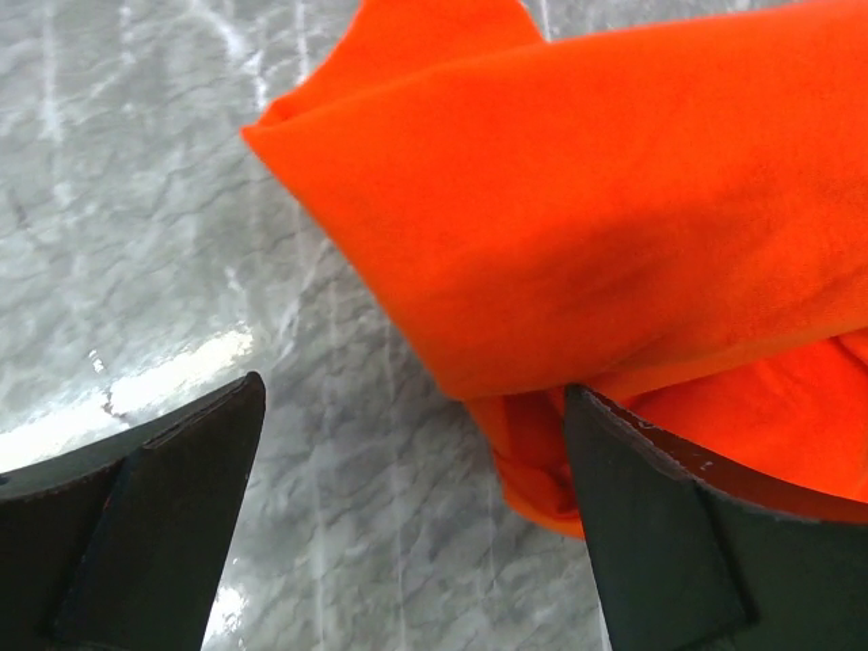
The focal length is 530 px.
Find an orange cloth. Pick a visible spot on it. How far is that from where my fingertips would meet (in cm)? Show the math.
Where the fingertips would meet: pixel (410, 392), depth ~ 14.9 cm
Orange cloth: pixel (621, 213), depth ~ 13.4 cm
Ahead = object depth - fingertip depth = 13.4 - 14.9 = -1.5 cm
Right of the fingertips ~ 5.4 cm
Down from the fingertips ~ -4.7 cm
Straight-line distance = sqrt(ahead**2 + right**2 + down**2) = sqrt((-1.5)**2 + 5.4**2 + (-4.7)**2) = 7.3 cm
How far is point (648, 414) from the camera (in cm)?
17.7
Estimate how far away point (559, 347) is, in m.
0.147
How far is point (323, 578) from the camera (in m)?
0.187
